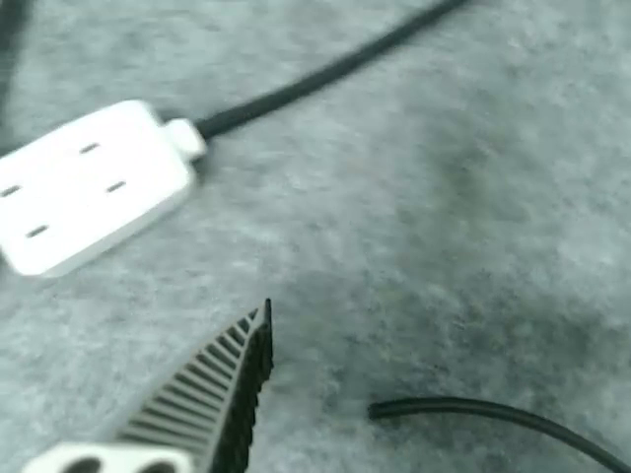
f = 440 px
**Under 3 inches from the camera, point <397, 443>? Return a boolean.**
false

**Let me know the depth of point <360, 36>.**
5.7 inches

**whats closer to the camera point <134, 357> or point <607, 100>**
point <134, 357>

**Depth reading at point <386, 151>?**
5.7 inches

